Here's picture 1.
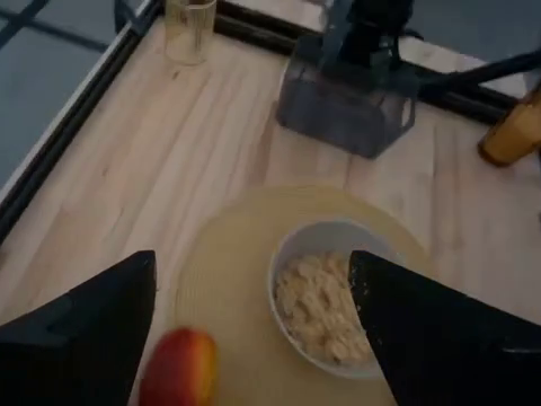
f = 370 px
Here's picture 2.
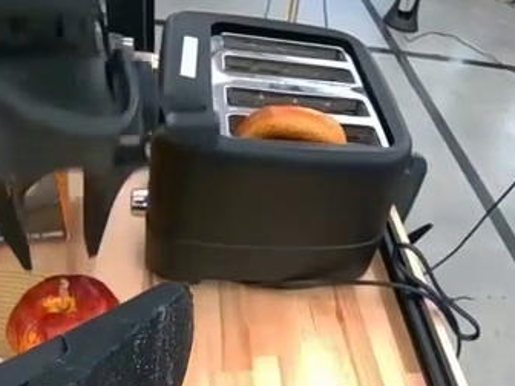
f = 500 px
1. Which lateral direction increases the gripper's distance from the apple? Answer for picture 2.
Right
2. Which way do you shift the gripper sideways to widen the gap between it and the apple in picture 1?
Right
